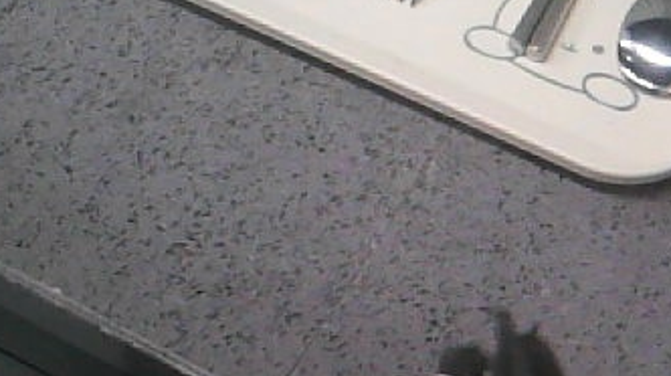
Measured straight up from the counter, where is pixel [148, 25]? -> 0.0 centimeters
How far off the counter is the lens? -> 27.9 centimeters
